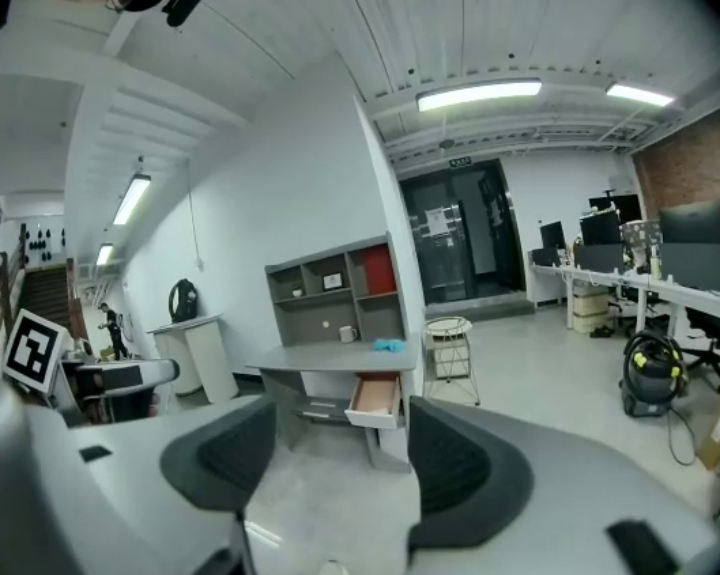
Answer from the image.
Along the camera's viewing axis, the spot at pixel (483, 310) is 139.4 in out.
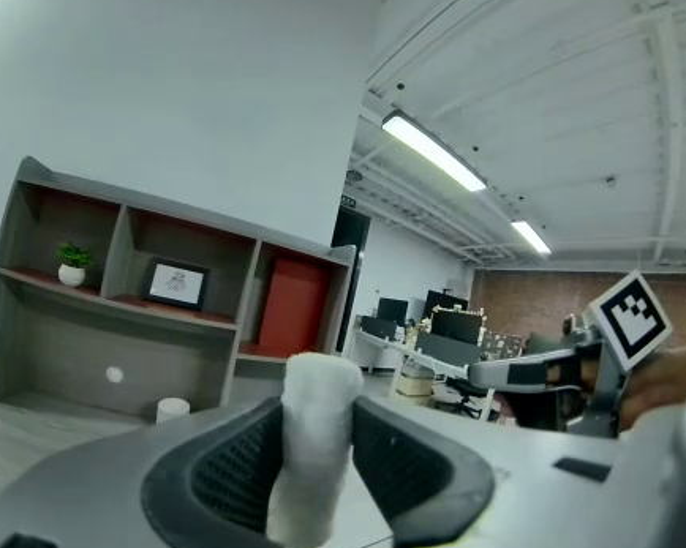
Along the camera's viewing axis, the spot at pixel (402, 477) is 2.9 in out.
